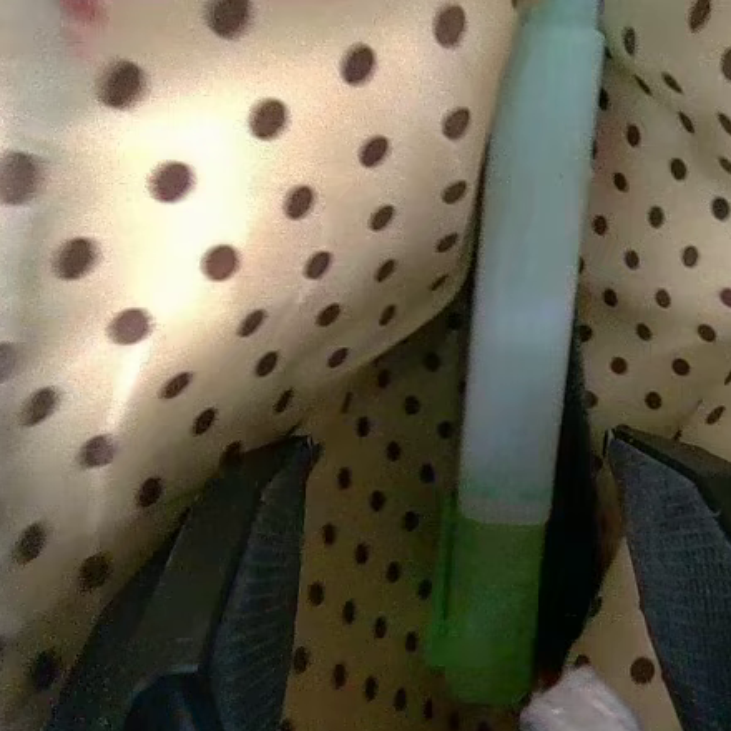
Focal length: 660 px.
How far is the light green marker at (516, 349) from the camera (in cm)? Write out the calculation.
Actual span ≈ 1.7 cm
Opposite edges: (469, 344), (568, 355)
Span in pixels = √((568 − 469)² + (355 − 344)²) = 100 px
Distance = focal length × actual span / span in pixels = 660 × 1.7 / 100 = 11.2 cm
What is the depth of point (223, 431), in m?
0.083
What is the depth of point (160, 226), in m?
0.065
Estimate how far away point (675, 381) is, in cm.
11.6
